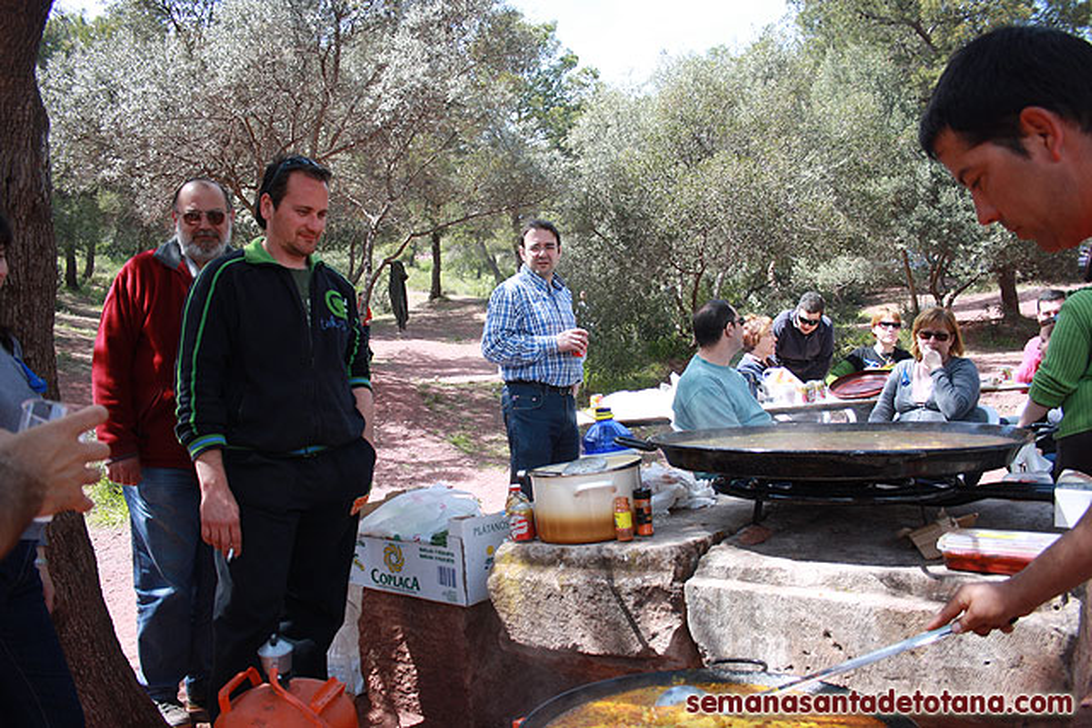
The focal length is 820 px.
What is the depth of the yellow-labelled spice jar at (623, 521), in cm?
285.7
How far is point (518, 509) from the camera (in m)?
3.06
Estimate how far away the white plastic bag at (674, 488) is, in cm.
336.3
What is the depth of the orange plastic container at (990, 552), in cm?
227.0
